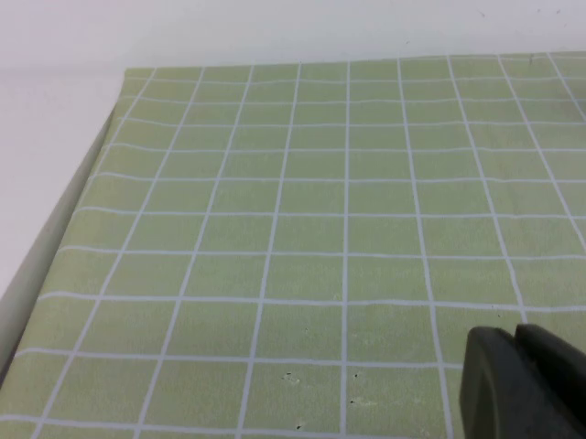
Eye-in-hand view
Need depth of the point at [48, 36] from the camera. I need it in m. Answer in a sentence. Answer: From where the picture was taken, the point at [48, 36] is about 0.62 metres away.
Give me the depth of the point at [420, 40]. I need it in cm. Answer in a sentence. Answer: Along the camera's viewing axis, the point at [420, 40] is 59 centimetres out.
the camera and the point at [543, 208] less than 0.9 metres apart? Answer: yes
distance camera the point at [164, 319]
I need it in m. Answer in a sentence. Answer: The range from the camera to the point at [164, 319] is 0.34 metres.
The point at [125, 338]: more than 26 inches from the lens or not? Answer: no
